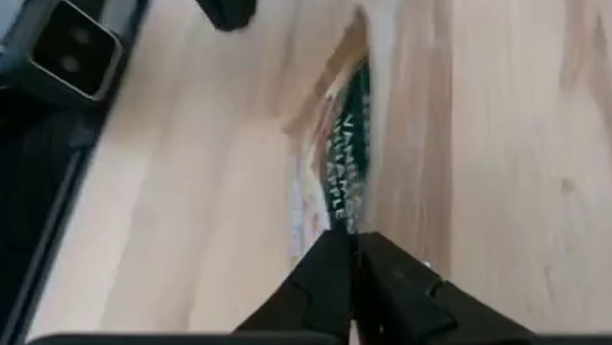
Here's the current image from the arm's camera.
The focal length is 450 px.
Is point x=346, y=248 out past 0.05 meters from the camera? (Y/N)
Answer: Y.
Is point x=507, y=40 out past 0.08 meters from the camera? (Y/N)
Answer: Y.
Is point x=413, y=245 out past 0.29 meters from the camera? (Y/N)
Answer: N.
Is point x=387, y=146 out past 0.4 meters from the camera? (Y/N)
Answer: N.
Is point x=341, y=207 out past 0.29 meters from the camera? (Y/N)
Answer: N.
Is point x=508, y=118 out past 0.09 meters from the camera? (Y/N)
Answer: Y.
